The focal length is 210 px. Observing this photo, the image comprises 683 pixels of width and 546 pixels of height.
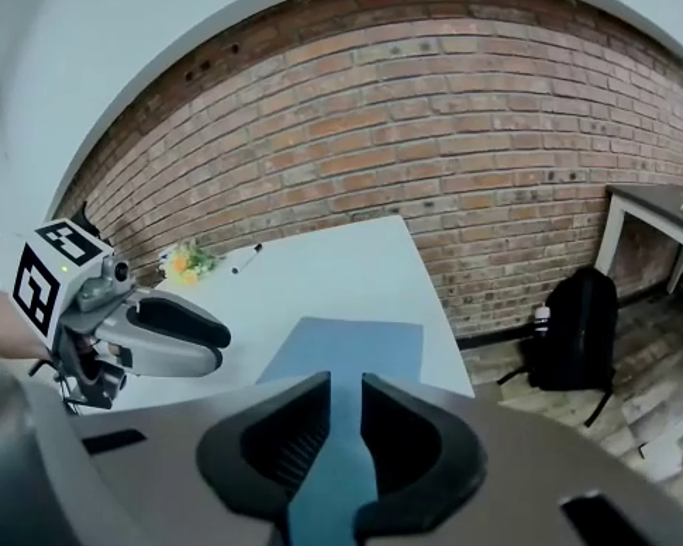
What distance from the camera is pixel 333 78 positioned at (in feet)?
1.560

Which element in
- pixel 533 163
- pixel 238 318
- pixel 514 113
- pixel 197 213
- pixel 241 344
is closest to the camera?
pixel 241 344

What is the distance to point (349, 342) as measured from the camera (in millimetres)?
222

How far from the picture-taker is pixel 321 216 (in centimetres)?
69.9

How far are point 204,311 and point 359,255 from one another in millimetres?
280

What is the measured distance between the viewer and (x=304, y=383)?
0.096 meters

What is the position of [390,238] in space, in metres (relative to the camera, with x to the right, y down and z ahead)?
(0.103, -0.073, 0.436)

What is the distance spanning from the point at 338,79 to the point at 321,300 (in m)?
0.606

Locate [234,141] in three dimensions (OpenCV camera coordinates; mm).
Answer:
(-356, -433, 599)

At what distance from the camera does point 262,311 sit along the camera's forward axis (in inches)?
12.90

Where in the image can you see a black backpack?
[579,327]

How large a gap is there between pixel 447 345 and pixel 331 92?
2.211 ft

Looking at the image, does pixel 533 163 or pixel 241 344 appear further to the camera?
pixel 533 163

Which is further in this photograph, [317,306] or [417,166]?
[417,166]

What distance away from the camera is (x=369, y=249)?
1.361 ft

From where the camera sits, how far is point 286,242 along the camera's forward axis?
0.588 m

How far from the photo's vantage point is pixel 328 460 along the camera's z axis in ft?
0.411

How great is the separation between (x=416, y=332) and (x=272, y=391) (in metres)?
0.168
